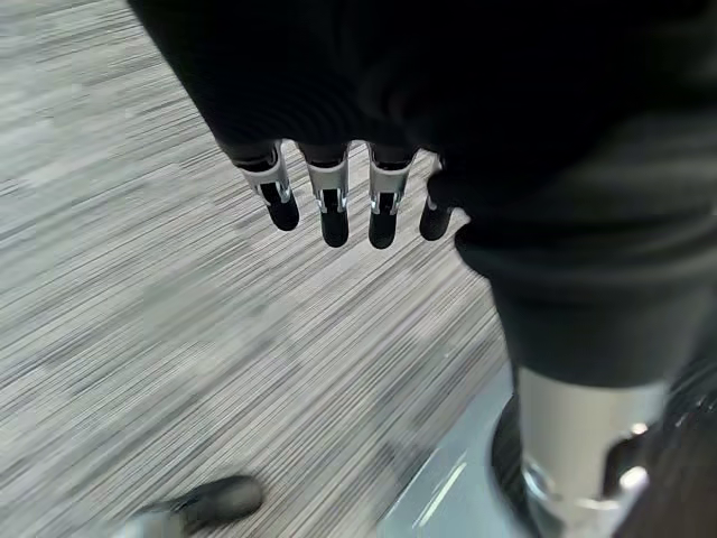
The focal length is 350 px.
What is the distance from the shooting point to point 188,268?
1.986 ft

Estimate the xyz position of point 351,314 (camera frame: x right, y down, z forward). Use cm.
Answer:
(-2.8, 4.9, 65.2)

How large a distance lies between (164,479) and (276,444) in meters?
0.16

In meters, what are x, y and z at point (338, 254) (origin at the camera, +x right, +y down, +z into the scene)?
(-0.054, -0.065, 0.685)

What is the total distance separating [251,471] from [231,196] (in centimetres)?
47.7

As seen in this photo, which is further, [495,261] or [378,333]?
[378,333]

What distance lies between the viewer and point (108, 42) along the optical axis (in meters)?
0.70

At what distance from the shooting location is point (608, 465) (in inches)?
3.77

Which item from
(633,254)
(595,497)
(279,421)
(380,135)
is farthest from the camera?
(279,421)

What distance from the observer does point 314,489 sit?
0.55 m

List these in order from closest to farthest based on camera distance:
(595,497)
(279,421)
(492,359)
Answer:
(595,497), (279,421), (492,359)

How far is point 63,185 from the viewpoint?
59.5 centimetres

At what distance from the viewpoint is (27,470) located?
18.32 inches

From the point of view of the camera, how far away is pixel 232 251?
634 millimetres

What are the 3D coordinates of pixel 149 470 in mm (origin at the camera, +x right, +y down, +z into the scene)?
(-309, 259, 501)

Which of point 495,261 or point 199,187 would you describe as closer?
point 495,261

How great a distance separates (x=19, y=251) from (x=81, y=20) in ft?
1.64

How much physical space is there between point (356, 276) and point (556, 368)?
0.62 m

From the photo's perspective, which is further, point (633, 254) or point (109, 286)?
point (109, 286)

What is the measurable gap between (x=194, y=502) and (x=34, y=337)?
33.7 cm

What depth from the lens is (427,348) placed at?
669 millimetres

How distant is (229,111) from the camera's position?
0.07 meters

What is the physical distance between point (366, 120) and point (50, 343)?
0.66 metres
